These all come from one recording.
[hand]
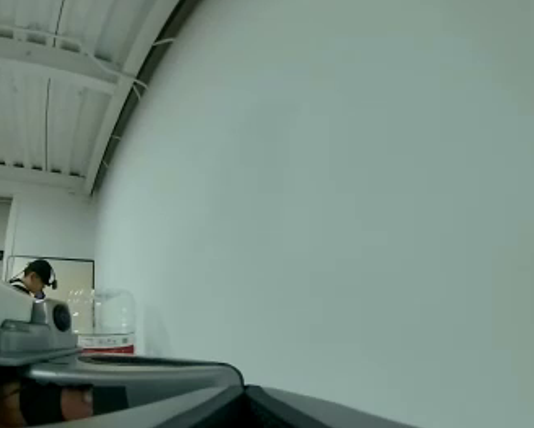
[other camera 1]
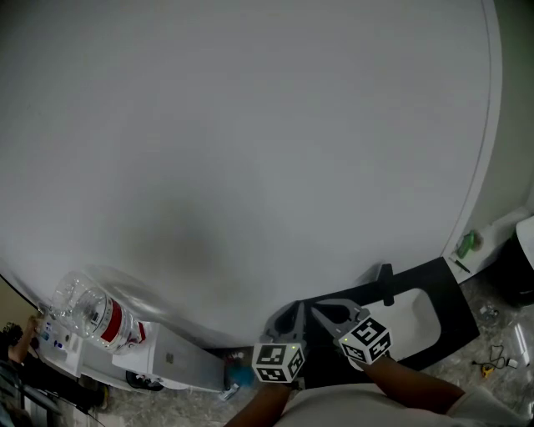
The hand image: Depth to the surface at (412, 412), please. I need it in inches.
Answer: 8.6
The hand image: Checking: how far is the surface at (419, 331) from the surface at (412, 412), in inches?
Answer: 4.3
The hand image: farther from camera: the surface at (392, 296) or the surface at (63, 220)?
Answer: surface at (63, 220)
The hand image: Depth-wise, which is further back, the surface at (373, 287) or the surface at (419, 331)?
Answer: surface at (373, 287)
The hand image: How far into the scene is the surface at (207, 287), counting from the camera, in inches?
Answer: 24.1
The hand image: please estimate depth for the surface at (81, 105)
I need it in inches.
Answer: 80.7
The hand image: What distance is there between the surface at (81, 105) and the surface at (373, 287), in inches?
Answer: 112.8
